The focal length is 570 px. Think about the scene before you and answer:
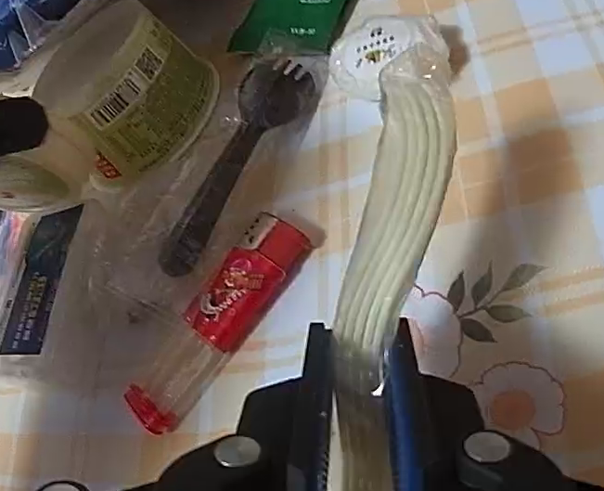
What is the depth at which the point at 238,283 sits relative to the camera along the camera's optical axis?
0.187 metres

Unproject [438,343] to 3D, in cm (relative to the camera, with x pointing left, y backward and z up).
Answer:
(-3.7, -15.4, -2.8)

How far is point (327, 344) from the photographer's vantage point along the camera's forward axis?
115mm

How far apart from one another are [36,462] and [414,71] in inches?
8.05

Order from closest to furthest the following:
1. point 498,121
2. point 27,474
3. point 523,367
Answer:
point 523,367, point 498,121, point 27,474

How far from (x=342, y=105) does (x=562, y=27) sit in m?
0.091

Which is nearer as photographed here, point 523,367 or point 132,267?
point 523,367

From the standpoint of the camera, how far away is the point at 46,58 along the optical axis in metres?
0.230

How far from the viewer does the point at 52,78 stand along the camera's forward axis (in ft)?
0.783

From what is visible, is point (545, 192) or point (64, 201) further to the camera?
point (64, 201)

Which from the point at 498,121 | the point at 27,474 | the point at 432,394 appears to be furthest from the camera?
the point at 27,474

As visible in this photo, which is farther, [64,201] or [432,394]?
[64,201]

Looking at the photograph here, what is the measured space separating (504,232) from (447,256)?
0.018m

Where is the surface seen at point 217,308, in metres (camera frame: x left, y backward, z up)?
(0.028, -0.186, -0.021)

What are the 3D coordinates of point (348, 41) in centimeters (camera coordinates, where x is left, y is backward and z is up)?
(-1.8, -21.7, 8.1)

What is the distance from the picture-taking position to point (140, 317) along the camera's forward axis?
0.214 meters

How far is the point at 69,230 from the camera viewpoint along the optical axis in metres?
0.219

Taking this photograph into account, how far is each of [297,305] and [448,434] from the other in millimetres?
102

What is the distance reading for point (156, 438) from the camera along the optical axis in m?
0.184

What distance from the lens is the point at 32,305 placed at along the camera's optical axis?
20.8cm

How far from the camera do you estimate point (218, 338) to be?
0.183 metres

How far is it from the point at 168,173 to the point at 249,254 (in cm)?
7.7
